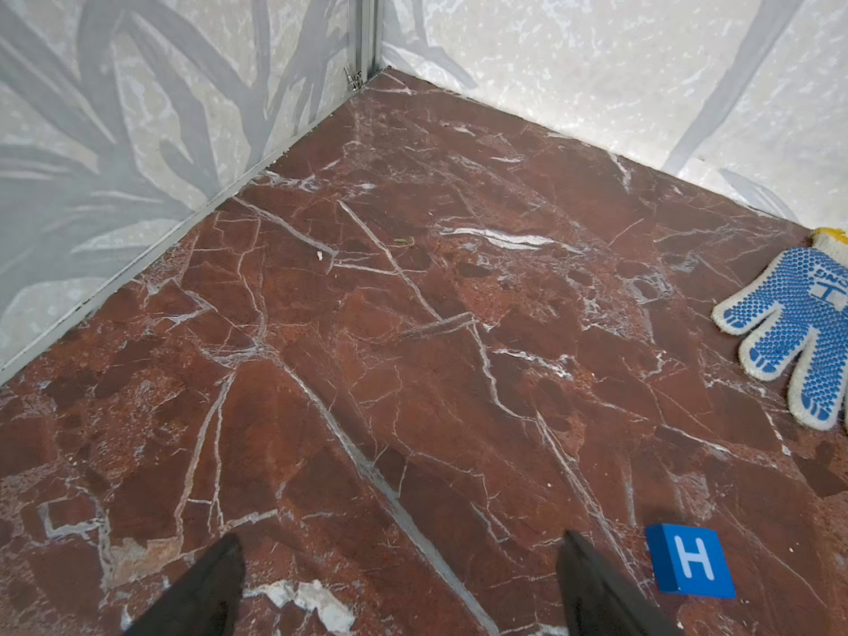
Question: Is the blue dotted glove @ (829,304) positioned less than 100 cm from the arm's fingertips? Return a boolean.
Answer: True

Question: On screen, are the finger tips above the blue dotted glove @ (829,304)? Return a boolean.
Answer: False

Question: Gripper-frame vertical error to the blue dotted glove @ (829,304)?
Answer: 3.0 cm down

